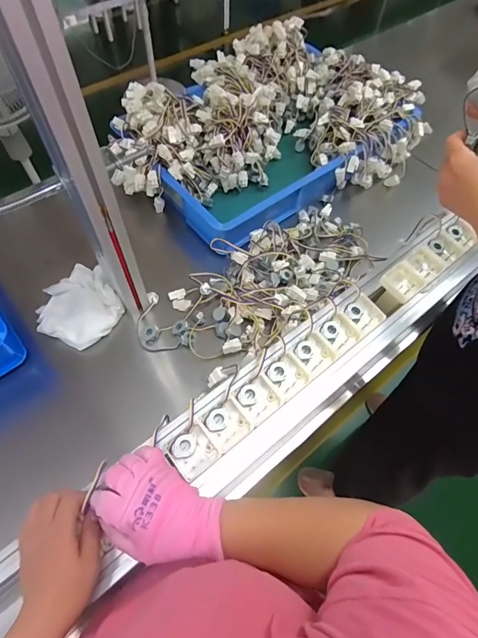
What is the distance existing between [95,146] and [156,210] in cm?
42.2

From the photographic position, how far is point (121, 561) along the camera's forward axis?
15.67 inches

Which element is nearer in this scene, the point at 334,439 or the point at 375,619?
the point at 375,619

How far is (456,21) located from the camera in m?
1.475

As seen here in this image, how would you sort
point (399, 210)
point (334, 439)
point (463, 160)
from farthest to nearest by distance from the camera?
point (334, 439) > point (399, 210) > point (463, 160)

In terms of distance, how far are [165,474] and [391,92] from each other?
96.6 cm

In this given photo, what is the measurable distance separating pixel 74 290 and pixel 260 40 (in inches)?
29.41

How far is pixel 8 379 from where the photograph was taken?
0.635 meters

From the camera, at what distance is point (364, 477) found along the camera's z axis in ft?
2.984

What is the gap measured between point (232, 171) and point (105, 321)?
417mm

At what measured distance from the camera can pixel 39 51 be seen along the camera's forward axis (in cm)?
30.6

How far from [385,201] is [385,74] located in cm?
30.4

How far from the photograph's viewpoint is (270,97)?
789 mm

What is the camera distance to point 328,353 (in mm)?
512

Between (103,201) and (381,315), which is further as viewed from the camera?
(381,315)

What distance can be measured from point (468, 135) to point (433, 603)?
1.704ft

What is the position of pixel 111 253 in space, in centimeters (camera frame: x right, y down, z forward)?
(-18.9, -9.7, 54.8)

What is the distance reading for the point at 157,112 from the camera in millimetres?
738

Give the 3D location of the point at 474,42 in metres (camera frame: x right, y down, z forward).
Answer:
(0.927, -1.084, 1.453)

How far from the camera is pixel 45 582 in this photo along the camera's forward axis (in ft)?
1.113

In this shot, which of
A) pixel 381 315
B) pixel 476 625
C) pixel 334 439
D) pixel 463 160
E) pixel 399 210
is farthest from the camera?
pixel 334 439

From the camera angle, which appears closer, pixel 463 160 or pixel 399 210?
pixel 463 160

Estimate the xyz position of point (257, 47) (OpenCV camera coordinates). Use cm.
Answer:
(4.5, -65.5, 89.2)
